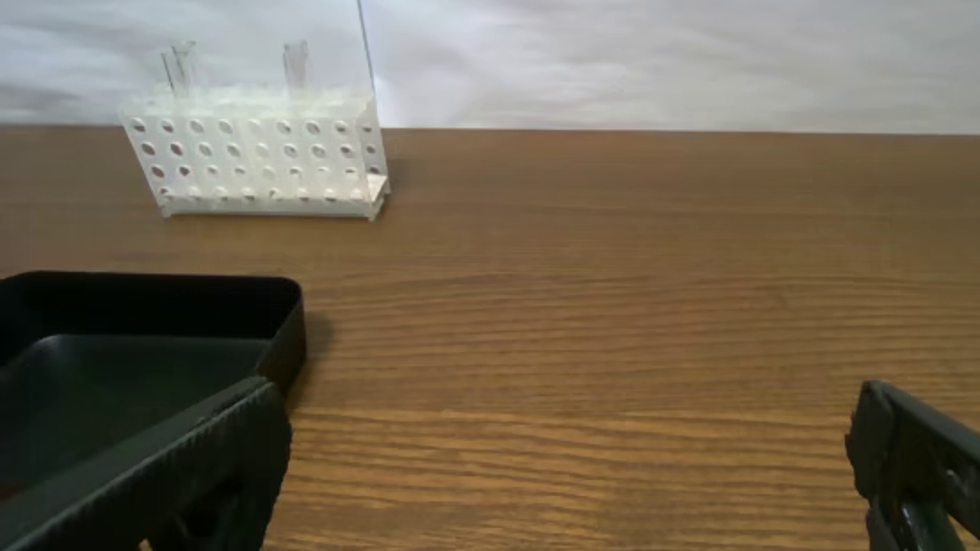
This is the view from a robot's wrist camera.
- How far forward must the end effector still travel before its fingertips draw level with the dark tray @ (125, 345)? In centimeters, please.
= 19.5
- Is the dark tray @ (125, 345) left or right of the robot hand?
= left
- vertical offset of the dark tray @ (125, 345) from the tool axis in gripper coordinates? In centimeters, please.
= down by 14.7
